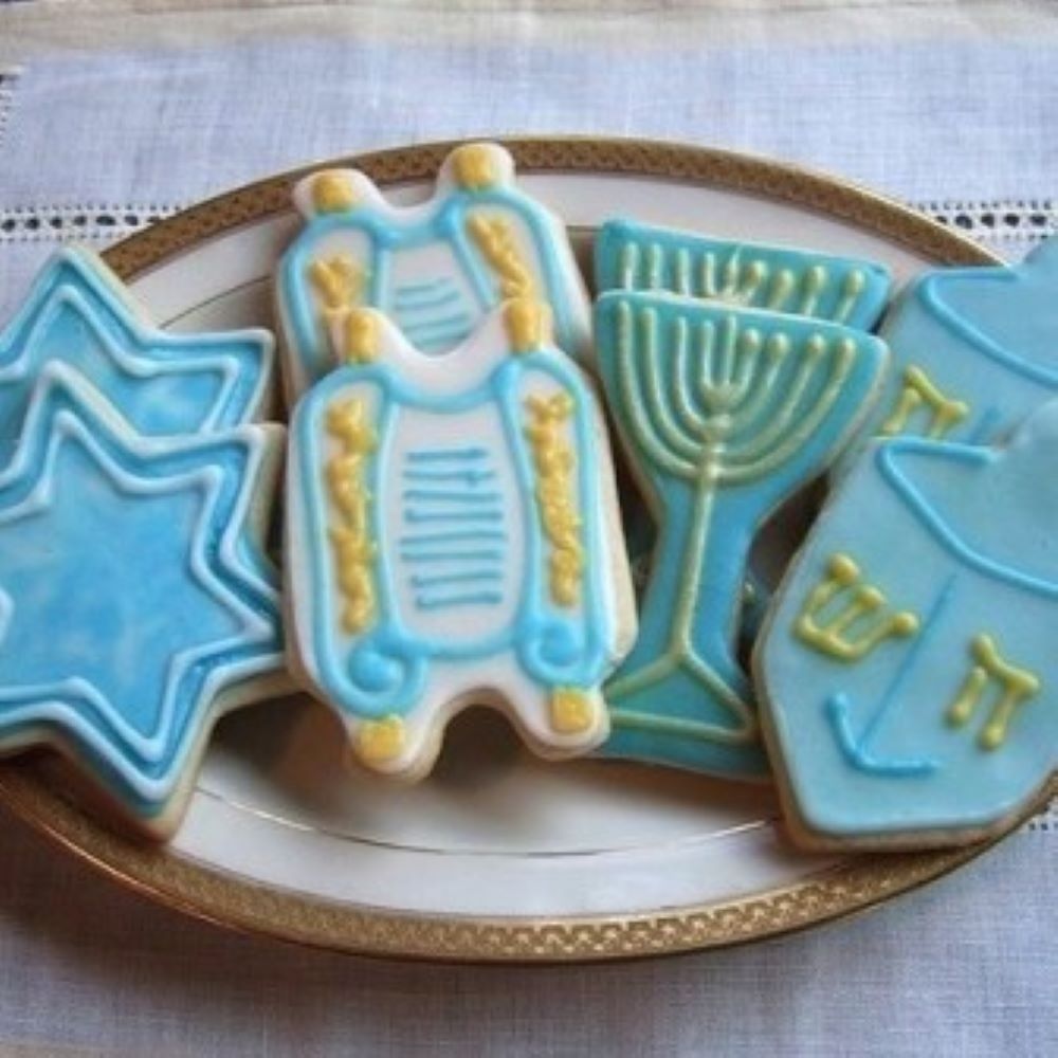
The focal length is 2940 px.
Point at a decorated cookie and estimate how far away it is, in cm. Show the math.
Location: (714, 495)
Endpoints: (676, 762), (740, 309)
Size in the image = √((740 − 676)² + (762 − 309)²) = 457 px
Actual size ≈ 10.1 cm
Depth = focal length × actual size / size in the image = 2940 × 10.1 / 457 = 65.0 cm
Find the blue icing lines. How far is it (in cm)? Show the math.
Location: (454, 529)
Endpoints: (445, 449), (460, 605)
Size in the image = √((460 − 445)² + (605 − 449)²) = 157 px
Actual size ≈ 3.4 cm
Depth = focal length × actual size / size in the image = 2940 × 3.4 / 157 = 63.7 cm
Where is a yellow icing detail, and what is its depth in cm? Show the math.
Location: (351, 512)
Endpoints: (349, 400), (356, 633)
Size in the image = √((356 − 349)² + (633 − 400)²) = 233 px
Actual size ≈ 5.1 cm
Depth = focal length × actual size / size in the image = 2940 × 5.1 / 233 = 64.4 cm
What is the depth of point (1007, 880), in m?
0.654
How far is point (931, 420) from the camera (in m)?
0.657
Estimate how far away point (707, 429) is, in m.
0.653
